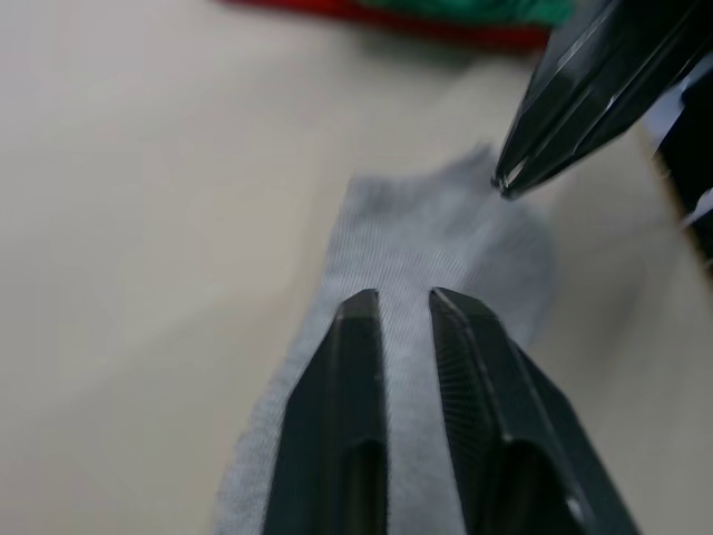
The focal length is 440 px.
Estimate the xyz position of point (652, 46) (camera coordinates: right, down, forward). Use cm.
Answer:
(7.0, -5.3, 10.3)

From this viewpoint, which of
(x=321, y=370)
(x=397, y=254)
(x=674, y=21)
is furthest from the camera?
(x=397, y=254)

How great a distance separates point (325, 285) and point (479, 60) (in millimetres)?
188

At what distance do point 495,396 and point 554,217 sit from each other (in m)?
0.162

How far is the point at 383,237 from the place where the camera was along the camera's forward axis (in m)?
0.172

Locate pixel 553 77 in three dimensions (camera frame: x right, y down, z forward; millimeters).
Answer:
(48, -46, 106)

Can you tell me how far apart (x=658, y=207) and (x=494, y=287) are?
122mm

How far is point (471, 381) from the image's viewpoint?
0.066 m

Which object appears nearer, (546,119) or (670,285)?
(546,119)

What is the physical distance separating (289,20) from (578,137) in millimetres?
206

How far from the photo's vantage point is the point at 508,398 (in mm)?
61

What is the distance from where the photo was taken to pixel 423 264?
6.65 inches

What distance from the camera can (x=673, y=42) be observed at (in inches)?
4.07

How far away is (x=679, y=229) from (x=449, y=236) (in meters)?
0.130

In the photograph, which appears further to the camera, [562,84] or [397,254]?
[397,254]

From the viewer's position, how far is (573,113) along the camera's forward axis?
0.105m

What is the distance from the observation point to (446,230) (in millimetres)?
181

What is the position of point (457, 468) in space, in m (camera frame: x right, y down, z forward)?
(0.016, 0.032, 0.070)

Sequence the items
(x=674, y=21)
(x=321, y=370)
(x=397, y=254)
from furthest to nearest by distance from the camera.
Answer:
(x=397, y=254), (x=674, y=21), (x=321, y=370)

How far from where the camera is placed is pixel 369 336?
0.071m

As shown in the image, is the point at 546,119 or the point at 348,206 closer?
the point at 546,119

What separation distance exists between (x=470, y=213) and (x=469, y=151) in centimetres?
4.1

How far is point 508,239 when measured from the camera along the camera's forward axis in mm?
187
